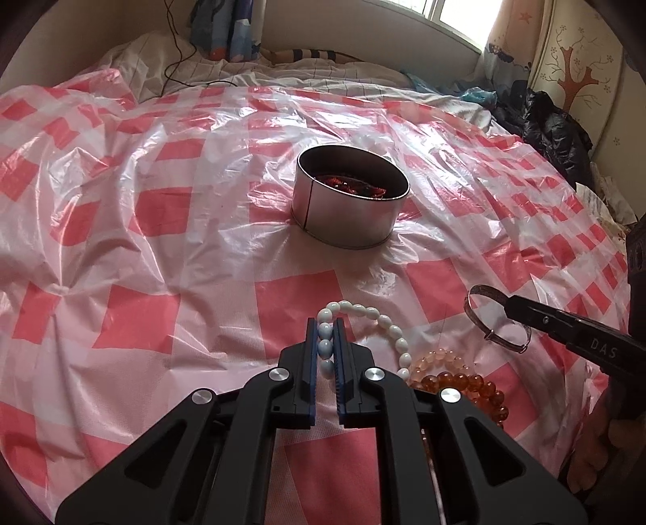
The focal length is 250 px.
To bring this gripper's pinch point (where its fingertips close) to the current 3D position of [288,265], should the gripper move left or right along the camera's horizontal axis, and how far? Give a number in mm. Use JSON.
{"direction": "left", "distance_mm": 23}

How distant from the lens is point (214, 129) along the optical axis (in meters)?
0.30

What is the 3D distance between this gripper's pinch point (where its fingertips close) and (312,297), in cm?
3.5

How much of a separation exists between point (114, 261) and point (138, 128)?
265mm

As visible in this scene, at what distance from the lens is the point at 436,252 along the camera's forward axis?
0.21 metres

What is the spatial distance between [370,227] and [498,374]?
0.15 metres

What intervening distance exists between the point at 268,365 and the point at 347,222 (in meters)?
0.12

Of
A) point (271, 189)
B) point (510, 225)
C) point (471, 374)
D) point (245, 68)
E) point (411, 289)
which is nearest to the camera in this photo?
point (471, 374)

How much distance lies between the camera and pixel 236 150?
0.26 metres

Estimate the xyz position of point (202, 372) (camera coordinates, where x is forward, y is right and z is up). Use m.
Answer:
(0.113, -0.063, -0.059)

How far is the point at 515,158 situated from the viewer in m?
0.56

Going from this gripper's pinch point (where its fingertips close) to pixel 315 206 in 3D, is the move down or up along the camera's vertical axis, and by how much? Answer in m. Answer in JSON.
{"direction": "up", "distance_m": 0.078}

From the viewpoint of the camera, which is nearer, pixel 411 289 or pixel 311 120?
pixel 411 289

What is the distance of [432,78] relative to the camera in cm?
92.8

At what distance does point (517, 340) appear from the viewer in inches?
6.01

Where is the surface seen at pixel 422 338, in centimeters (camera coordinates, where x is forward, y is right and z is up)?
(15.3, 6.8, -5.0)

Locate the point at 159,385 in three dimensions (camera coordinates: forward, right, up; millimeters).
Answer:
(99, -85, -64)

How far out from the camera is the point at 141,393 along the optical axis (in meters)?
0.09

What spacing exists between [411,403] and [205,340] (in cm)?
11.6

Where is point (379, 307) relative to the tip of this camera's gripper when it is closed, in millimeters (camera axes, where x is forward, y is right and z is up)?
(33, 40, 5)

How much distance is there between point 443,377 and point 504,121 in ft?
3.91

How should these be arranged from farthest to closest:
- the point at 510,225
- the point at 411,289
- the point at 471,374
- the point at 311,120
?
1. the point at 311,120
2. the point at 510,225
3. the point at 411,289
4. the point at 471,374

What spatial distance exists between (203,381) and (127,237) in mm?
133

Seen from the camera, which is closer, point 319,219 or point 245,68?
point 319,219

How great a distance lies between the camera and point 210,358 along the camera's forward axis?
4.79 inches

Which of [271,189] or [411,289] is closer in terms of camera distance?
[411,289]

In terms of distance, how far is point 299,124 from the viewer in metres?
0.37
